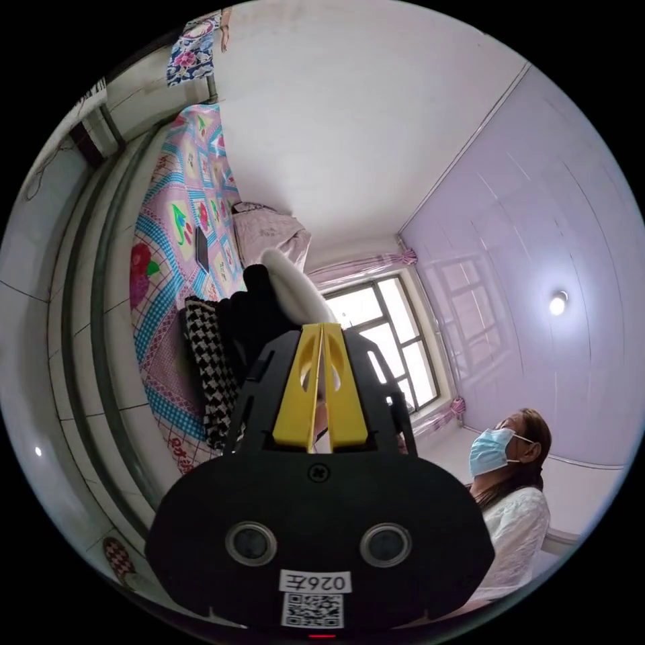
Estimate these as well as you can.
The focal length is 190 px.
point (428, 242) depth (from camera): 222cm
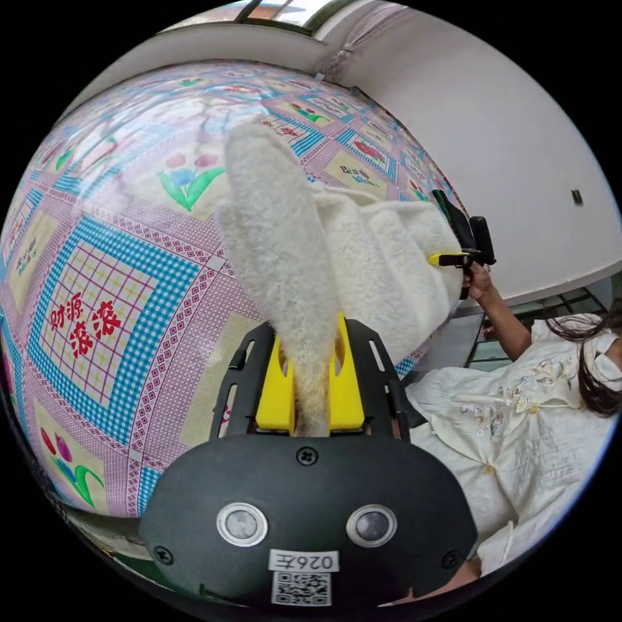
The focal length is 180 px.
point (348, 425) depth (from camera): 6cm
